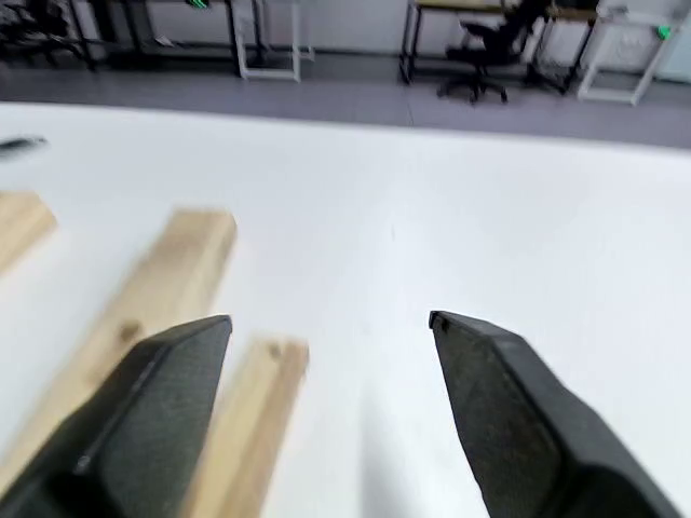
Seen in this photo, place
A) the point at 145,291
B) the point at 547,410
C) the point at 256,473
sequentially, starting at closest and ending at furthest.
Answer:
the point at 547,410, the point at 256,473, the point at 145,291

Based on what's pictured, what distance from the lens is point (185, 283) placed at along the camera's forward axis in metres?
0.163

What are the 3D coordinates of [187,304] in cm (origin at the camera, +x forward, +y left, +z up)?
(15.6, 7.4, -1.0)

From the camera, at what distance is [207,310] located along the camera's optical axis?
0.180 metres

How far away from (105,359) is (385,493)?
122 millimetres

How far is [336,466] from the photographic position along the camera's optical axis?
0.124 m

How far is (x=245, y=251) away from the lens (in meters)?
0.219

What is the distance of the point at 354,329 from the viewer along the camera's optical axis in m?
0.173

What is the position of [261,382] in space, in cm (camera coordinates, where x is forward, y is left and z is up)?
(13.7, 3.3, -4.1)

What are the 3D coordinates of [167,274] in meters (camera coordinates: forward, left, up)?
(0.167, 0.089, 0.004)

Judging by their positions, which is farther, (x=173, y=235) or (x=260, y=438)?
(x=173, y=235)

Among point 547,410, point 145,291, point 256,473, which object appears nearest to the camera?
point 547,410

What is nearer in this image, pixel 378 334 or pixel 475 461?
pixel 475 461

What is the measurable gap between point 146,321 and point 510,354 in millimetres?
146

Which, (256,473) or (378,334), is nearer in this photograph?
(256,473)

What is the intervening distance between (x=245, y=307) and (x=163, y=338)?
4.40 inches

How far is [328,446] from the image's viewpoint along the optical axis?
130 millimetres

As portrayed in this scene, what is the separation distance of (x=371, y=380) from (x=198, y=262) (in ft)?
0.356

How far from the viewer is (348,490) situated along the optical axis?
0.119m

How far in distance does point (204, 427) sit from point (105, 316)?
0.101m

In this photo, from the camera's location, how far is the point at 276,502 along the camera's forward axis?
4.56 inches

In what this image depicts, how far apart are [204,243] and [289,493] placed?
5.21 inches

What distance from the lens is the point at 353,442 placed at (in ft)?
0.428
